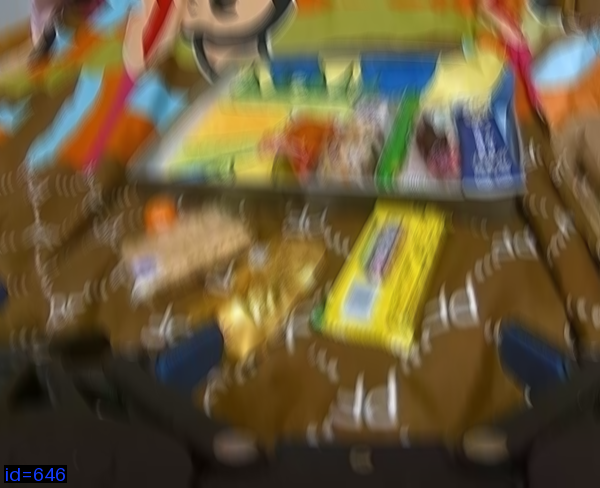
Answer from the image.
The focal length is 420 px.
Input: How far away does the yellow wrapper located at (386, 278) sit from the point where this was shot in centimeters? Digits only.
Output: 24.5
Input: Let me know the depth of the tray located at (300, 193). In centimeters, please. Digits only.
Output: 32.4
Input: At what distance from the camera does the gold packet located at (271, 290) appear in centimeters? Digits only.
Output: 27.0
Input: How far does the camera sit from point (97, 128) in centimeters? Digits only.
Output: 49.6
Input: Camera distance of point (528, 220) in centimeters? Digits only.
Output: 27.6
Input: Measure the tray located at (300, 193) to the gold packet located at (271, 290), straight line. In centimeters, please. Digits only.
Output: 8.9
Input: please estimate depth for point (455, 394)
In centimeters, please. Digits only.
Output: 18.8
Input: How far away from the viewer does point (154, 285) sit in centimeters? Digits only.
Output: 27.4
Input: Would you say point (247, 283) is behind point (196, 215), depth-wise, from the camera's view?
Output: no
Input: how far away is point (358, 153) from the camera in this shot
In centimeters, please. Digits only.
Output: 32.9
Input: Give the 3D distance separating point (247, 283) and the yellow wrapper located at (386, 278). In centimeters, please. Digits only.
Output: 9.3
